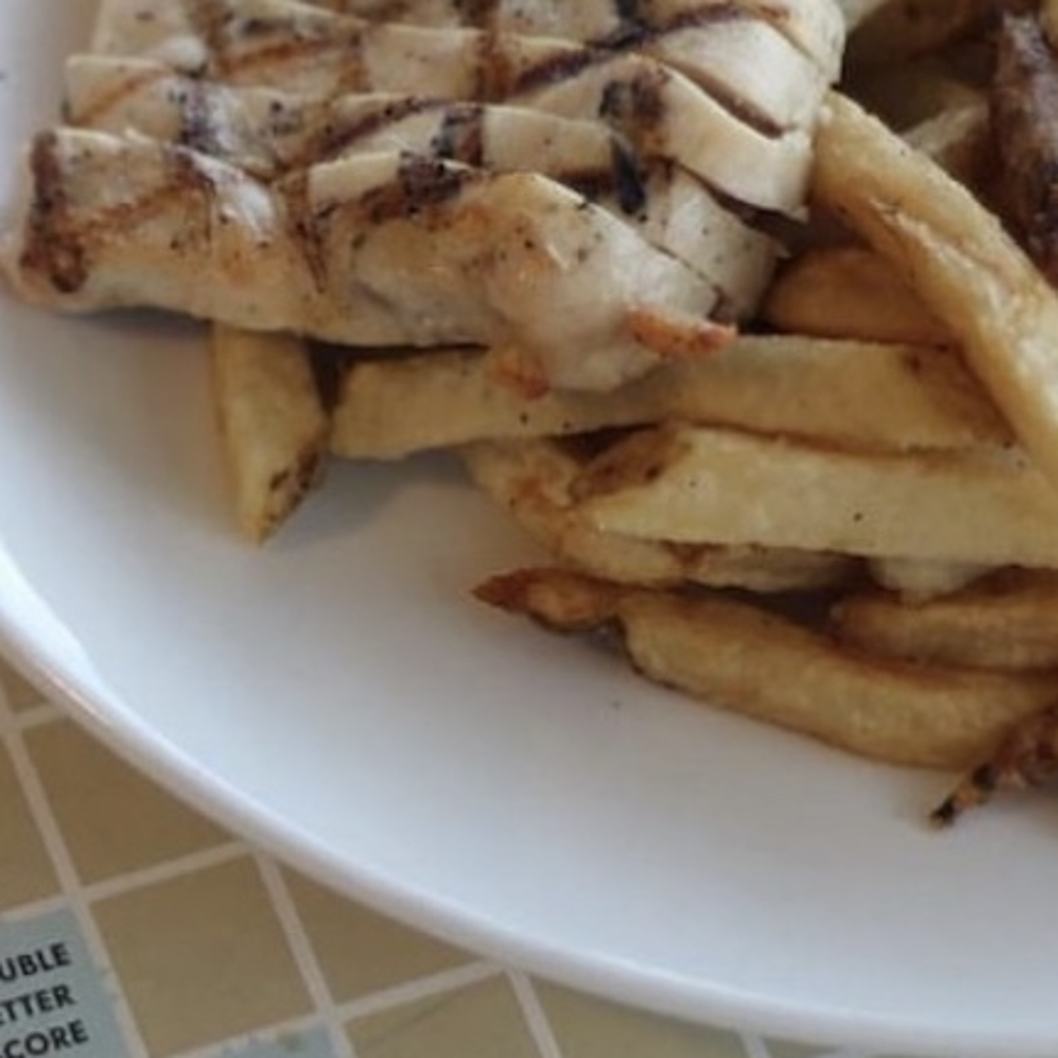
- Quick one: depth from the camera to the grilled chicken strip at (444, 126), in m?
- 0.476 m
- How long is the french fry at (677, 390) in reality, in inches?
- 2.5 in
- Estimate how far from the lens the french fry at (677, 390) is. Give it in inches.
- 18.5 in
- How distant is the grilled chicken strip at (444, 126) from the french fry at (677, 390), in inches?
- 1.4 in
